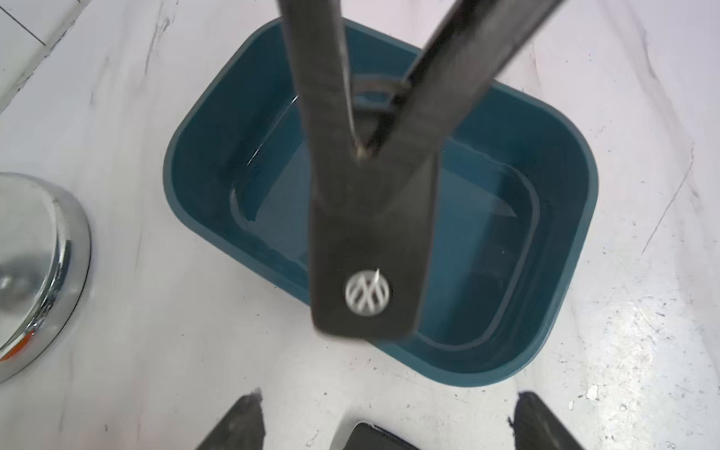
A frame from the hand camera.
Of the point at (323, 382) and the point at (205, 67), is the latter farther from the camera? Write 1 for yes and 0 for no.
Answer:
1
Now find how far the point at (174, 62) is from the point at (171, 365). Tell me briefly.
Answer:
About 9.1 in apart.
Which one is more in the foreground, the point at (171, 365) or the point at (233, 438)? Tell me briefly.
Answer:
Pretty sure it's the point at (233, 438).
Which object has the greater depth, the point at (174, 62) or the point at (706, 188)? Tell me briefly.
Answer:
Probably the point at (174, 62).
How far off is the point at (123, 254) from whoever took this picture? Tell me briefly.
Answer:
The point at (123, 254) sits about 11.1 in away.
